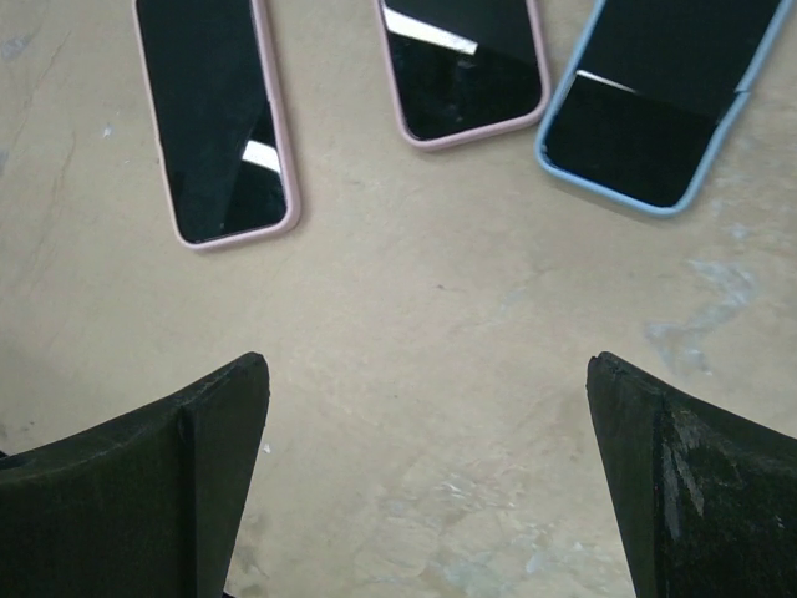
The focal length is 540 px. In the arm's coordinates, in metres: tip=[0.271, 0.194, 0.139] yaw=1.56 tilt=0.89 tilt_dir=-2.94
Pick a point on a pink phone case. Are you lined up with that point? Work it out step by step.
Pink phone case: pixel (436, 143)
Spot straight below the gripper: (495, 328)
Offset right in the image ≈ -0.027 m
Offset up in the image ≈ 0.091 m
Image right, in the arm's axes = (cos(yaw), sin(yaw)) = (cos(1.56), sin(1.56)) = (0.011, 1.000)
Image up, in the arm's axes = (-sin(yaw), cos(yaw)) = (-1.000, 0.011)
Move = offset right × image right + offset up × image up = -0.027 × (0.011, 1.000) + 0.091 × (-1.000, 0.011) = (-0.091, -0.026) m
New position = tip + move = (0.271, 0.194) + (-0.091, -0.026) = (0.180, 0.168) m
Distance to move = √((-0.091)² + (-0.026)²) = 0.095 m
Lined up (within 0.02 m)? 0.095 ≥ 0.02, so no
